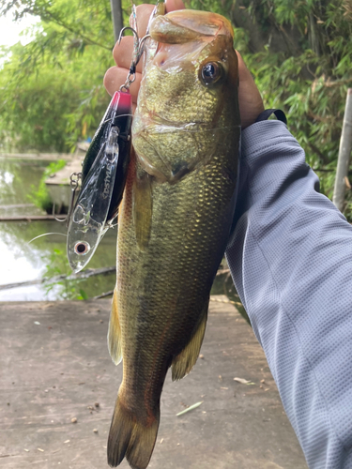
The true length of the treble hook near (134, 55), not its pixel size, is forty millimetres.
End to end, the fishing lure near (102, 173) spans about one hundred seventy-five millimetres.
